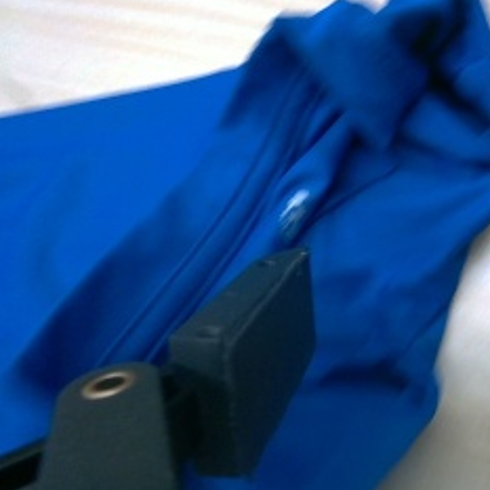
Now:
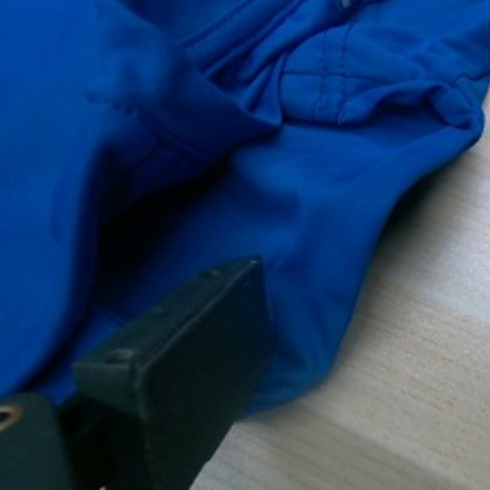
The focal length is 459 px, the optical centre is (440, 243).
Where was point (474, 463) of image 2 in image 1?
out of view
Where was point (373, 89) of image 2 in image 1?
hidden
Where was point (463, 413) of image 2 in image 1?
out of view
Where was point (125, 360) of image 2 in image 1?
on the gripper
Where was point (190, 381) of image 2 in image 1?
on the gripper
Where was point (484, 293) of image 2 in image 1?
out of view
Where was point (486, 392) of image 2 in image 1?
out of view
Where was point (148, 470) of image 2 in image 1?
on the gripper
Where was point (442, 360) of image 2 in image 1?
out of view
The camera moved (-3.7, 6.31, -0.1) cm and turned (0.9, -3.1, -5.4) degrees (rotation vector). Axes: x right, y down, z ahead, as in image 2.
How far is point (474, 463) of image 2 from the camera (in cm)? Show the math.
Same point in image 1: out of view, so can't triangulate
Estimated depth: about 9.1 cm
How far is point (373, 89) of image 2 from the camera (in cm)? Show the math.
Same point in image 1: hidden, so can't triangulate
Estimated depth: about 11.6 cm
